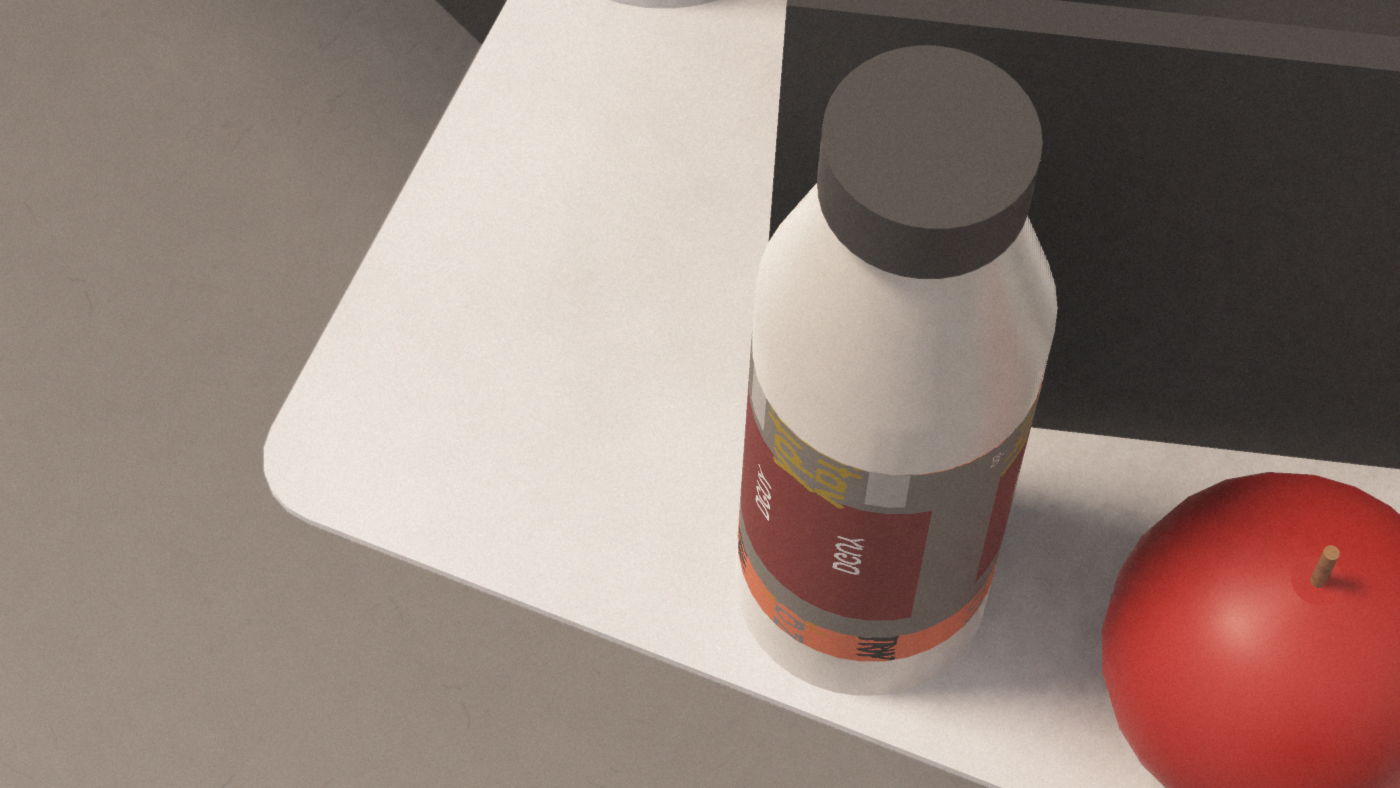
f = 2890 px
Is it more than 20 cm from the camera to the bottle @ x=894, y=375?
yes
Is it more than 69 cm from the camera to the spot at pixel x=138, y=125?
yes
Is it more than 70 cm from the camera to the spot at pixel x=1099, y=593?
no
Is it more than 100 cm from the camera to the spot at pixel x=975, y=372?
no
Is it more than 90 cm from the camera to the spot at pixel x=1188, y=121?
no
